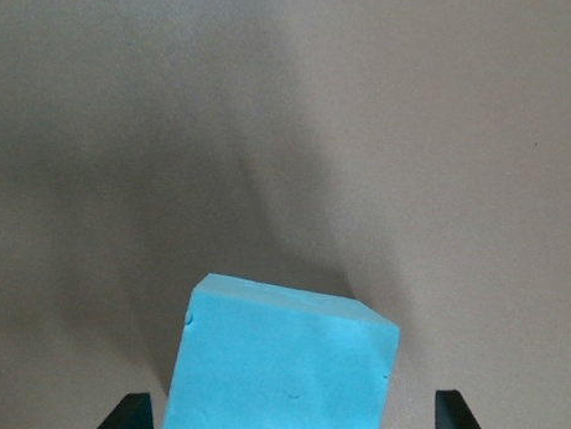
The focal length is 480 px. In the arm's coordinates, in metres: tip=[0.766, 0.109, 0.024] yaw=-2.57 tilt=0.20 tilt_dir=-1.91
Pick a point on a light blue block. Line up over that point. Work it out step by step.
Light blue block: pixel (280, 381)
Going straight down, the gripper lands at: (294, 397)
Error right in the image ≈ -0.006 m
Error up in the image ≈ 0.015 m
Image right, in the arm's axes = (cos(yaw), sin(yaw)) = (cos(-2.57), sin(-2.57)) = (-0.841, -0.541)
Image up, in the arm's axes = (-sin(yaw), cos(yaw)) = (0.541, -0.841)
Move = error right × image right + error up × image up = -0.006 × (-0.841, -0.541) + 0.015 × (0.541, -0.841) = (0.013, -0.009) m
Goal = tip + move = (0.766, 0.109) + (0.013, -0.009) = (0.779, 0.100) m
Length of the move = √(0.013² + (-0.009)²) = 0.016 m
Lined up before the move (within 0.02 m)? 0.016 < 0.02, so yes
